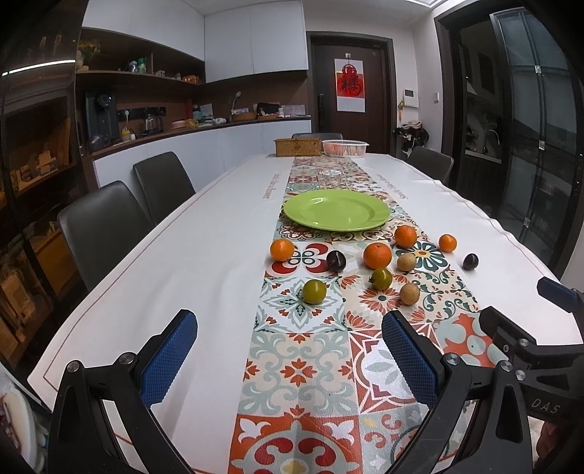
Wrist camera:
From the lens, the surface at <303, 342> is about 20.9 centimeters away.
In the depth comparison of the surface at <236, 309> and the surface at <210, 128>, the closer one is the surface at <236, 309>.
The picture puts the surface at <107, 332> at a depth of 20.6 centimeters.
